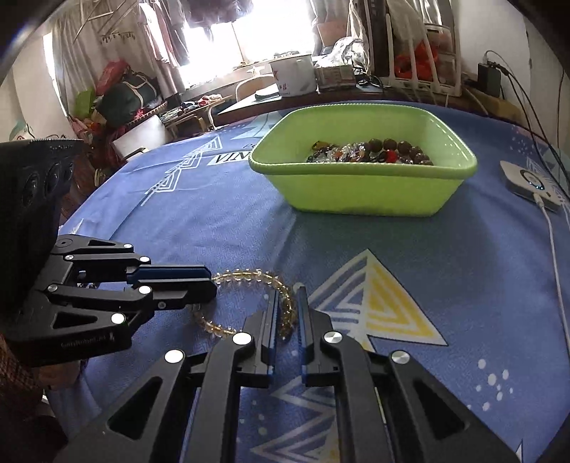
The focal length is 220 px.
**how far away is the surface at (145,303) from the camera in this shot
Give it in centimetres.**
about 9.9cm

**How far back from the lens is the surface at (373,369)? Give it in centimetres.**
about 6.5cm

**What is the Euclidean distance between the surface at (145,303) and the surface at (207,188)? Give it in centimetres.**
about 18.6cm

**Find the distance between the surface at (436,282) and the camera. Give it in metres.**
about 0.110m

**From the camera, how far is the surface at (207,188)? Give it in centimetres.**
about 25.4cm

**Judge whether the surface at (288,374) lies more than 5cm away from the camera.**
yes

